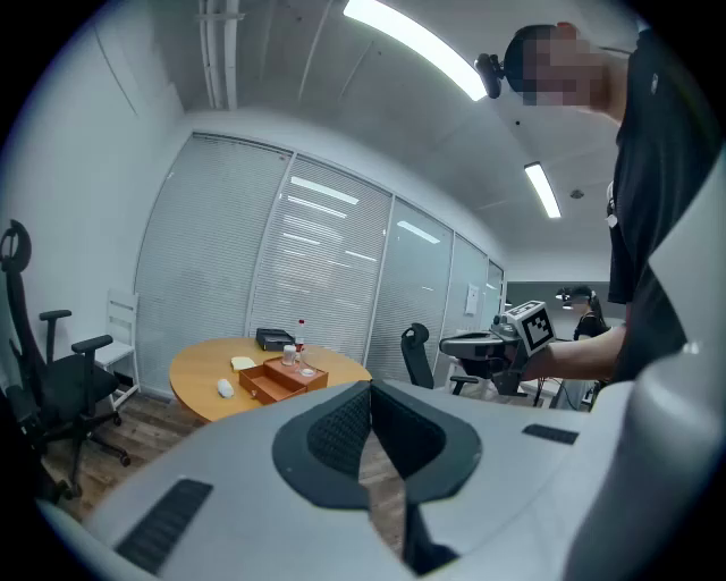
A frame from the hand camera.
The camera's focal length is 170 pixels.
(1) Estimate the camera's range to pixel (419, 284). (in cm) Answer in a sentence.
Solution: The camera is separated from pixel (419, 284) by 192.8 centimetres.
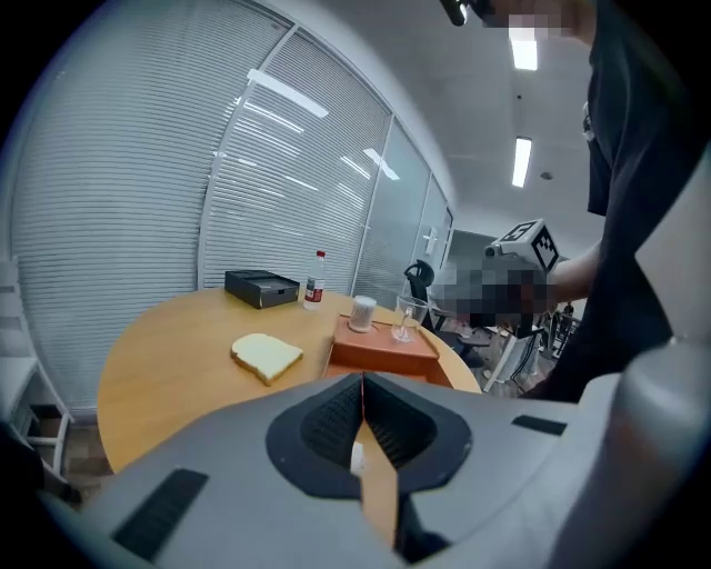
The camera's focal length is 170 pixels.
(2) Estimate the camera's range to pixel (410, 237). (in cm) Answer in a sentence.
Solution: The camera is separated from pixel (410, 237) by 201.8 centimetres.
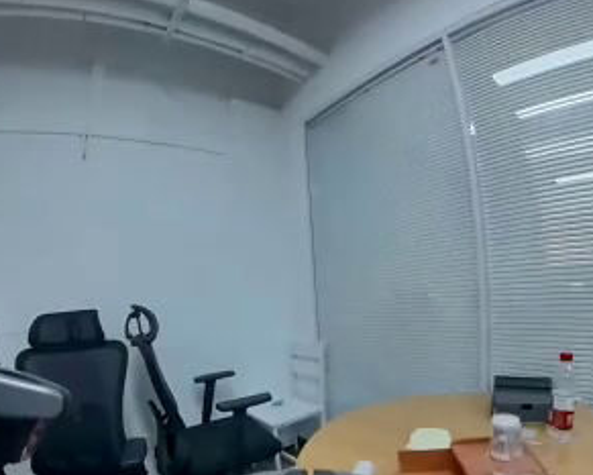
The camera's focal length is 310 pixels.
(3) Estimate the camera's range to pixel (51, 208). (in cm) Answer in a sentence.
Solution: The camera is separated from pixel (51, 208) by 147.5 centimetres.
